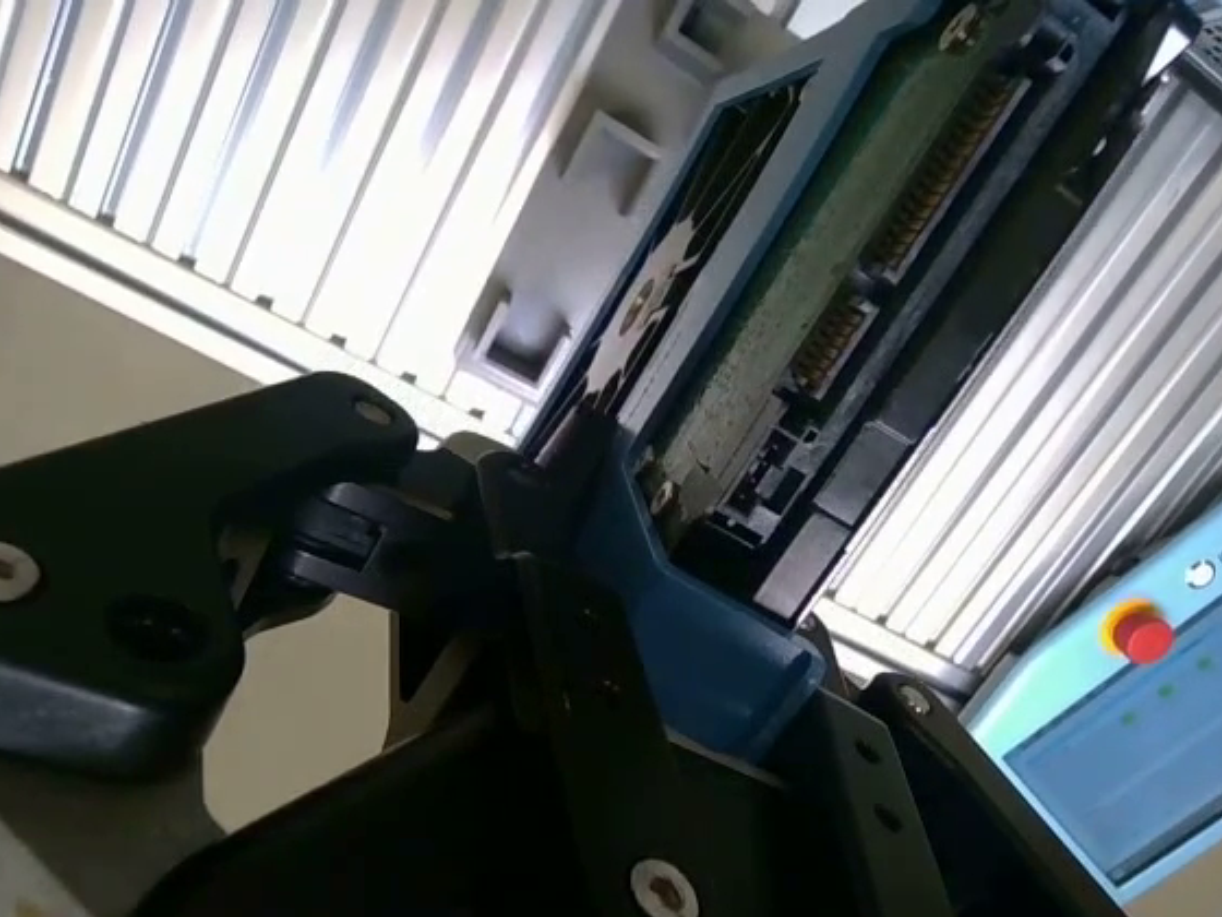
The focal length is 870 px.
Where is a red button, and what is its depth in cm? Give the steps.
Position in the image: (1144, 634)
Opposite edges: (1122, 618), (1163, 653)
Size in the image = √((1163 - 1122)² + (653 - 618)²) = 54 px
Actual size ≈ 3.1 cm
Distance from the camera = focal length × actual size / size in the image = 870 × 3.1 / 54 = 49.9 cm
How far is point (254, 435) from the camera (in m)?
0.097
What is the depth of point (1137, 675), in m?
0.521
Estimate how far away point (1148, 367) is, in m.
0.481
